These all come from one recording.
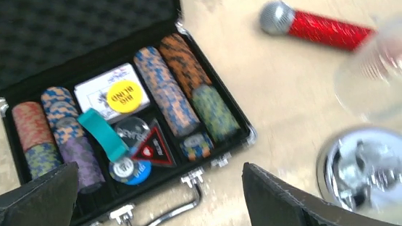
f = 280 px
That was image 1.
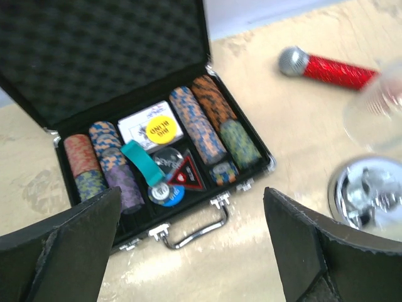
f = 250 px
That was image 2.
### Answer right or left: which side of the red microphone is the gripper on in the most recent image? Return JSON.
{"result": "left"}

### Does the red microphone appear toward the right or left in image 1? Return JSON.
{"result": "right"}

